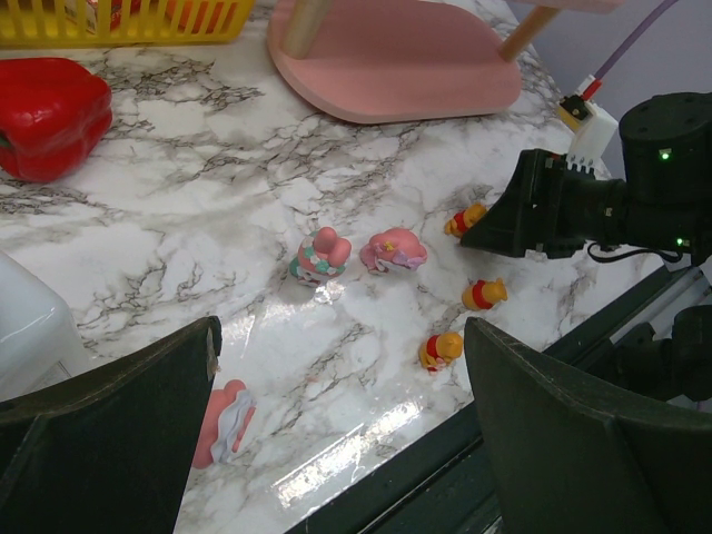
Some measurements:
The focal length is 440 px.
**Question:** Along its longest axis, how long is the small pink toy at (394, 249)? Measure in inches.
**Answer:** 2.5 inches.

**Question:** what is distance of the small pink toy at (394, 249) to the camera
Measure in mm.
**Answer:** Depth: 392 millimeters.

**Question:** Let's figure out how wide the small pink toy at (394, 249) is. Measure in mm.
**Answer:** Approximately 37 millimeters.

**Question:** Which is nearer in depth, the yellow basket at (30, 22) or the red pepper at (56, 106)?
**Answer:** That would be the red pepper.

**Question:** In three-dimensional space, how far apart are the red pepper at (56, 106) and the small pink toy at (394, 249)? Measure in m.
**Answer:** It's about 0.273 meters.

